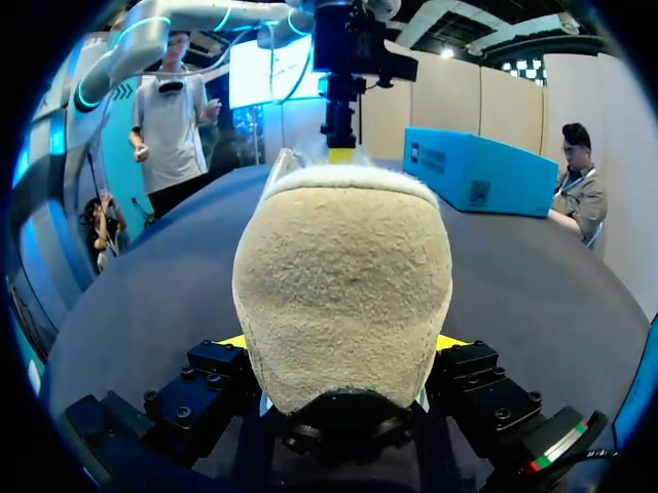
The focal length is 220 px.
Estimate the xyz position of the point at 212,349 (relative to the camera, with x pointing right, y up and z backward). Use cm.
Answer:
(-5.2, -3.9, -6.8)

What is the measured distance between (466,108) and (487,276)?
244.7 cm

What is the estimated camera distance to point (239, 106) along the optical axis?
134.2 centimetres

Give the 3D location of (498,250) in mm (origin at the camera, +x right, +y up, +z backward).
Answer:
(206, 3, -236)

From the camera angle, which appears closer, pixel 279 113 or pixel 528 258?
pixel 528 258

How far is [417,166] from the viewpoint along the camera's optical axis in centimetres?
51.3

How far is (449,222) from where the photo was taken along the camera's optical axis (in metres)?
0.306

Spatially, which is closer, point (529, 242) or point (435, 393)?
point (435, 393)

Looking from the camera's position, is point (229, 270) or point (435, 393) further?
point (229, 270)

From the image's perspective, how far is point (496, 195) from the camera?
0.326m

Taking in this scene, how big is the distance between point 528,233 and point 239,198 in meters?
0.584

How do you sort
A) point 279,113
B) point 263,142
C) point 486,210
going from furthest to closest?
point 263,142, point 279,113, point 486,210

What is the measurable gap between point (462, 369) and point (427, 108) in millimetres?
2415

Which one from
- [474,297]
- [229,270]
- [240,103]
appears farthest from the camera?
[240,103]

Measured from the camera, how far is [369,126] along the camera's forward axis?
168.7cm

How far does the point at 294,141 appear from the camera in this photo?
1850 millimetres

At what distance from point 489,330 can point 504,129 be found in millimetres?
2636

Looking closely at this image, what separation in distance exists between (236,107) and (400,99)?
1502mm

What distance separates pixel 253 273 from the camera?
0.057 metres

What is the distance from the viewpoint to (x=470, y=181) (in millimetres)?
314

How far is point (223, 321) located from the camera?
0.495ft

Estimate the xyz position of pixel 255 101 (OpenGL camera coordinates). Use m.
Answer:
(-0.722, 1.247, -1.354)

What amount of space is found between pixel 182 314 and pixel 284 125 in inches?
83.72
